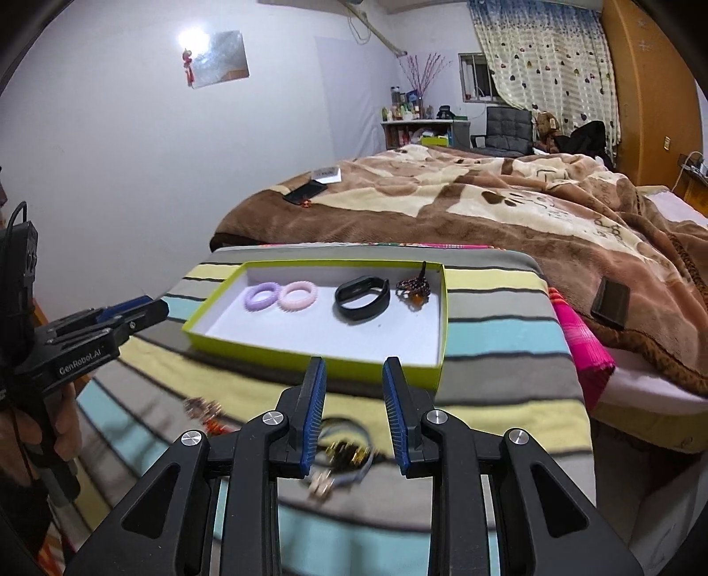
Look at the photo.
please estimate depth for the black wristband @ (x=352, y=289)
I need it in inches. Answer in a sentence.
Answer: I'd estimate 12.4 in.
Let's figure out how wide the black wristband @ (x=352, y=289) is. I need it in inches. Tell me briefly.
Answer: Approximately 2.5 in.
Estimate the true distance between the lime-green box @ (x=271, y=336) and the black wristband @ (x=352, y=289). I need it in inches. Tell me briefly.
Answer: Best guess: 4.2 in.
Work out how far the lime-green box @ (x=271, y=336) is from the camera's viewpoint. I need it in inches. Answer in a sentence.
Answer: The depth is 11.3 in.
